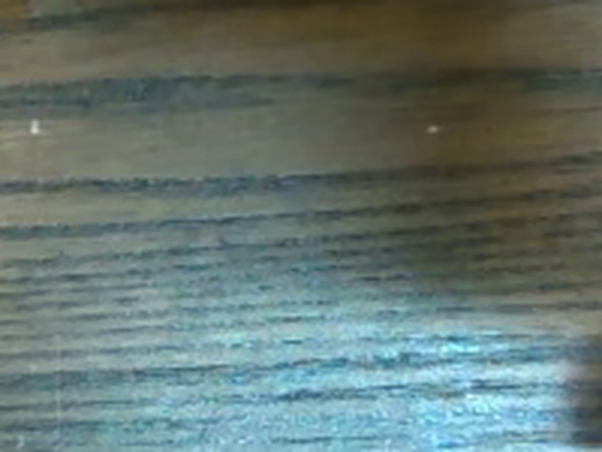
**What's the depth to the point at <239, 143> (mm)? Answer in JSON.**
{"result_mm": 102}

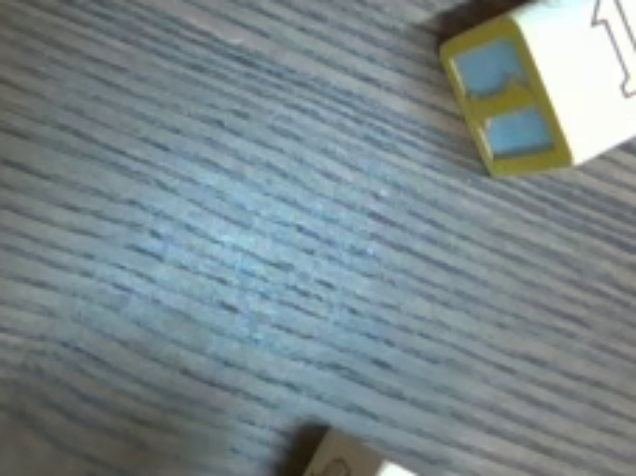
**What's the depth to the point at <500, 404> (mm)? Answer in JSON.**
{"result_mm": 205}

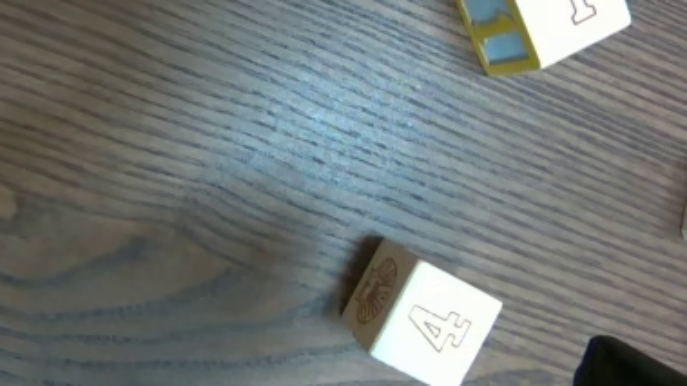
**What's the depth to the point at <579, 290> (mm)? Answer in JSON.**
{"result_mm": 218}

